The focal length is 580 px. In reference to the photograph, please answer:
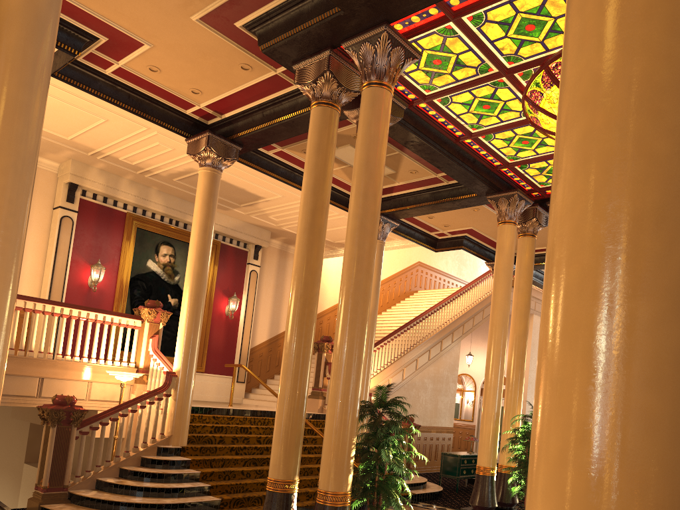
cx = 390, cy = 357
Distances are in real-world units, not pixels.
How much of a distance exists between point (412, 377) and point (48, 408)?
9868 mm

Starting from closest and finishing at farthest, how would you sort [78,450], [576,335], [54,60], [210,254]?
1. [576,335]
2. [54,60]
3. [210,254]
4. [78,450]

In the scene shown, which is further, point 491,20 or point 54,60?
point 54,60

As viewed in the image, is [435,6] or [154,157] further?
[154,157]

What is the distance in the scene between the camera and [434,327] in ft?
54.8

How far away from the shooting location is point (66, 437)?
7730mm

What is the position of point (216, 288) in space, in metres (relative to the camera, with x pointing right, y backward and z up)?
(-4.46, -15.11, 1.81)

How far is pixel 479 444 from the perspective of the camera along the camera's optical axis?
408 inches

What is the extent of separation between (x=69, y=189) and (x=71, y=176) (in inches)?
13.1

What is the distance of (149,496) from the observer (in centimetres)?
783

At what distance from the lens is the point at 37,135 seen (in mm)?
3757

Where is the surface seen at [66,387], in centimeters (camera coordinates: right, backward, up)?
(-495, -897, -46)

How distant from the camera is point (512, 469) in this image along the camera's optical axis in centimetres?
985

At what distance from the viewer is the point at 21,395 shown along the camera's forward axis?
8497mm

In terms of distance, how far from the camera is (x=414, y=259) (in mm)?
22129

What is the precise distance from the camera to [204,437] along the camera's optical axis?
960cm

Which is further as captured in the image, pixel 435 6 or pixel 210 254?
pixel 210 254

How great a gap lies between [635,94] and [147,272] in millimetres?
14097

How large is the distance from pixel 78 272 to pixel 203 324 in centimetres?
322

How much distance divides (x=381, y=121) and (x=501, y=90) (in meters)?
2.34

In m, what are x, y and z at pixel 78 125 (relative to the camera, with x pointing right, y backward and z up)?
(-5.52, -10.29, 4.15)

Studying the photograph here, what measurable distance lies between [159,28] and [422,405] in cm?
1144

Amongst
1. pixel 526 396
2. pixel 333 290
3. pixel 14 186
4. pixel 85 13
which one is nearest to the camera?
pixel 14 186
